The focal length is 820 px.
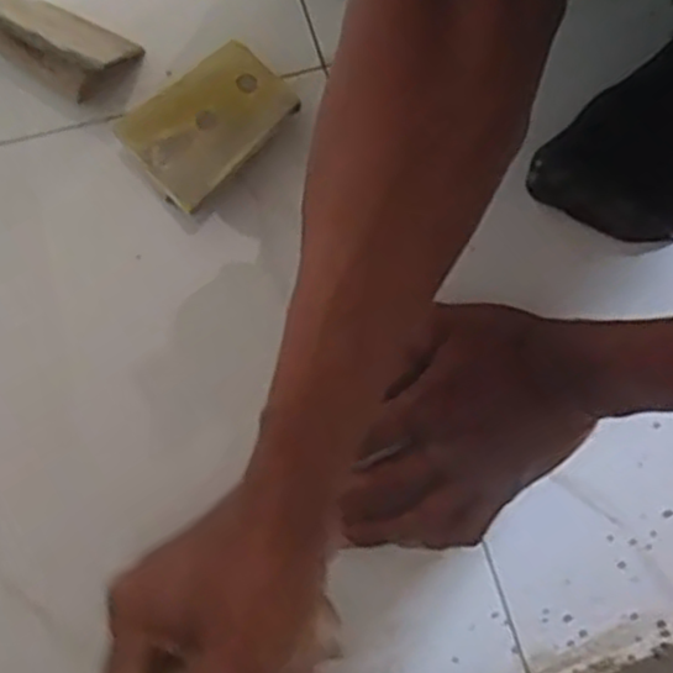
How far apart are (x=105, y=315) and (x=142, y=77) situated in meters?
0.163

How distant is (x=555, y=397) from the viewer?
49.2cm

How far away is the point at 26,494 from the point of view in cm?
49.9

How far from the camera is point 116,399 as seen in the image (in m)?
0.517

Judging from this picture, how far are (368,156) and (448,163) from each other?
0.037 metres

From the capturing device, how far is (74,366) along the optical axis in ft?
1.689

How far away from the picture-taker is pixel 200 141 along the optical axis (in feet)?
1.604

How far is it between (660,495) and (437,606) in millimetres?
149

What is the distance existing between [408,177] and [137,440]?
0.263 metres

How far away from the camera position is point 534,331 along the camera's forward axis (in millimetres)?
504

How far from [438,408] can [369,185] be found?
18.6 cm

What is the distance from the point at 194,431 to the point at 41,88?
242 millimetres

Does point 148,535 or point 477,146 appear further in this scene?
point 148,535

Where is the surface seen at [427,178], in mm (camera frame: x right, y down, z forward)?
(37, -69, 351)

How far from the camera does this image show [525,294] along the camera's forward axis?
57.5cm

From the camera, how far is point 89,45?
46.6cm

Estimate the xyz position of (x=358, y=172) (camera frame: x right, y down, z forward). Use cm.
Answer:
(0.8, -7.1, 34.1)

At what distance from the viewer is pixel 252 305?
531 mm

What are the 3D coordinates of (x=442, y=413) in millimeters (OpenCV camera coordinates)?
(55, 37, 493)
